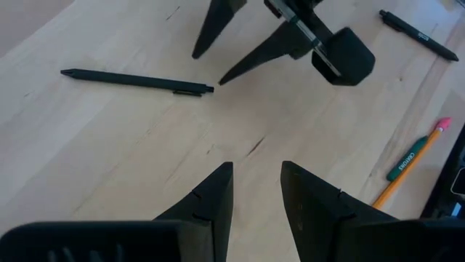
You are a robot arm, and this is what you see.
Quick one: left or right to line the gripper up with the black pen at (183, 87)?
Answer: left
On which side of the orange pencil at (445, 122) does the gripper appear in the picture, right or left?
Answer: left
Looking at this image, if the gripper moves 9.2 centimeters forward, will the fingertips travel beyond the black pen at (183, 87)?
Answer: no
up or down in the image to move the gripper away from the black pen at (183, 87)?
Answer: down
